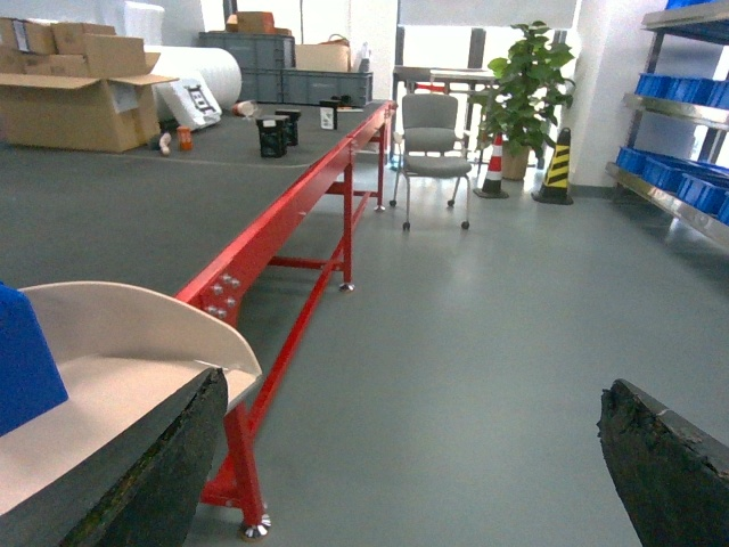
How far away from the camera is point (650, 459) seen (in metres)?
0.082

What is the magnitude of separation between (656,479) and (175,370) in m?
0.310

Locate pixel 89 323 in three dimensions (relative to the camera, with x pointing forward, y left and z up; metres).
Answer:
(0.328, 0.208, -0.028)

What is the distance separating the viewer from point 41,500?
6.1cm

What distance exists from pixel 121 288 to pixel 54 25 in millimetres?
1785

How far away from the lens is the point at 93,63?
4.956 feet

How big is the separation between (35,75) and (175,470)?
6.479ft

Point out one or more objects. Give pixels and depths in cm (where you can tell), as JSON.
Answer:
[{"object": "long red-framed conveyor", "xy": [308, 206]}, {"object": "tray", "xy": [114, 342], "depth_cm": 33.3}, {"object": "potted plant", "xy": [526, 91]}]

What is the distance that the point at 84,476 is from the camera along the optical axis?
0.218 feet

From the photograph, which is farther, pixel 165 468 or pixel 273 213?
pixel 273 213

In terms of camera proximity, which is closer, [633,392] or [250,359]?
[633,392]

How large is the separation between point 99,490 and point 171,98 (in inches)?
88.39

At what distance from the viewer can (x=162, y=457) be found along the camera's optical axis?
0.234ft

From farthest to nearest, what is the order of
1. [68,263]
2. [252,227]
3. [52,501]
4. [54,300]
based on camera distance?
[252,227] → [68,263] → [54,300] → [52,501]

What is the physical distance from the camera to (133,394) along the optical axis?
304 millimetres

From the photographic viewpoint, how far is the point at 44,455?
262 millimetres

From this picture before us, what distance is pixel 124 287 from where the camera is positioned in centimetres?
32.7

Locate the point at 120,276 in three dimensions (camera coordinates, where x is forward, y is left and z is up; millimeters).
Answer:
(833, 470, 15)
